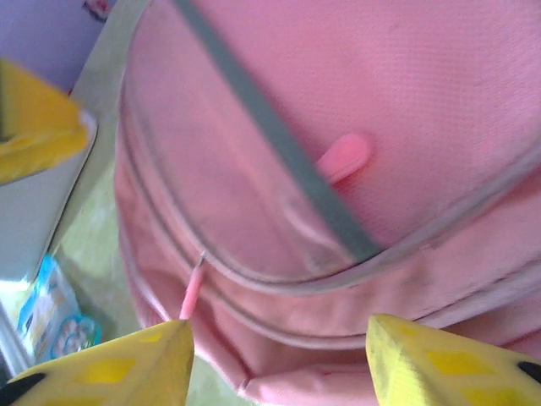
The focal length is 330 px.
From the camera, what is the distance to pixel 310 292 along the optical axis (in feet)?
0.384

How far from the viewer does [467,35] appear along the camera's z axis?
10.8 centimetres

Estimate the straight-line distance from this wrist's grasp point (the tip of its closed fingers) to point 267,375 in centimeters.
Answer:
7.0

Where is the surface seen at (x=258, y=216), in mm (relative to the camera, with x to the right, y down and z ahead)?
(-6, 5, 131)

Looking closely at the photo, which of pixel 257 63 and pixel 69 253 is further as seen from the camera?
pixel 69 253

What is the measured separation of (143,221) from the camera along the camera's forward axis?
0.723 feet

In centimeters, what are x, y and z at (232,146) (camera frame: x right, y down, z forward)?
(-1.8, -2.5, 14.4)

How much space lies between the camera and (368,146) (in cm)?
11.8

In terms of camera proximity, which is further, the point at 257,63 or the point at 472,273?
the point at 257,63

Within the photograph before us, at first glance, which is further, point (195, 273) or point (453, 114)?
point (195, 273)

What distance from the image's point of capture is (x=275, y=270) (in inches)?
4.82

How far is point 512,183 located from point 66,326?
0.398 meters

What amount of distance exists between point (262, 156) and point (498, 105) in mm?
83

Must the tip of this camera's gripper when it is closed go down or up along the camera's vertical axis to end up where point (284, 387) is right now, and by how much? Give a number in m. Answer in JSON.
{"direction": "down", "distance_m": 0.042}

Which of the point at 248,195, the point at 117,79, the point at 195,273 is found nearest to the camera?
the point at 248,195

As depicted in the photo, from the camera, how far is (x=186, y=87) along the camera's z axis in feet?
0.543

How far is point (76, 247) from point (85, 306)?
79 mm

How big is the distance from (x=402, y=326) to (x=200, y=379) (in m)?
0.219

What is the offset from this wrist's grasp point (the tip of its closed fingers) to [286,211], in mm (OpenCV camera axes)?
(3, -33, 33)

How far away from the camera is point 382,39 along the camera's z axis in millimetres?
123

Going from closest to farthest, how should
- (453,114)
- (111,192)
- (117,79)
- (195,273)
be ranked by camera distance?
(453,114), (195,273), (111,192), (117,79)

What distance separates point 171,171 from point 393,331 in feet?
0.389

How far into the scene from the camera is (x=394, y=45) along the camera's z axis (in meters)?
0.120

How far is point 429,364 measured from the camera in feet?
0.212

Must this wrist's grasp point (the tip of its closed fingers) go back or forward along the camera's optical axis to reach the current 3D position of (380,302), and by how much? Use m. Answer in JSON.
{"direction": "forward", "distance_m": 0.034}

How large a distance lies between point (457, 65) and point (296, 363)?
5.32 inches

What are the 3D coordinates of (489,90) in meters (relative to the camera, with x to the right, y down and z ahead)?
(0.069, -0.036, 0.103)
